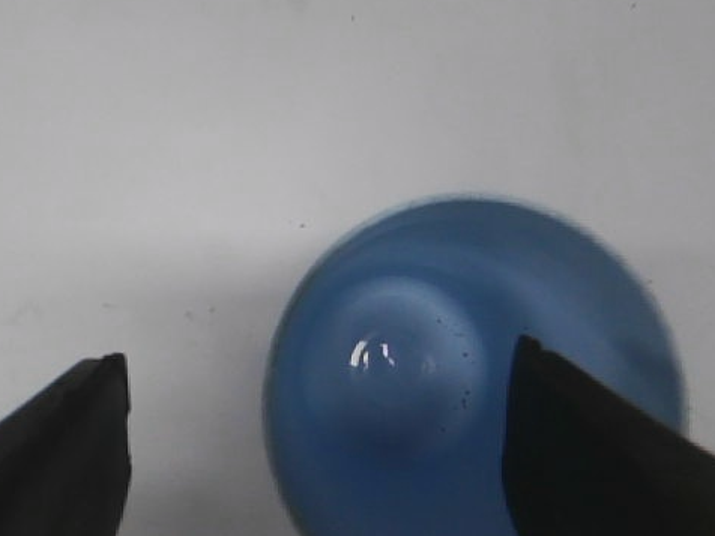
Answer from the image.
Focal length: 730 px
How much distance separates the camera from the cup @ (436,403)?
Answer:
Around 21.1 centimeters
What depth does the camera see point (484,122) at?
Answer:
Around 22.2 centimeters
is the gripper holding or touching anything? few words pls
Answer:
Nothing clearly held; one finger overlaps the blue container
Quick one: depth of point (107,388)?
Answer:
Around 10.8 centimeters
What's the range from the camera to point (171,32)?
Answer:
Around 21.1 centimeters
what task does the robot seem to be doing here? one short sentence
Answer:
It seems to be lining up its gripper to grasp a round blue container by the rim.
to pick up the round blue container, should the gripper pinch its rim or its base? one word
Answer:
Rim
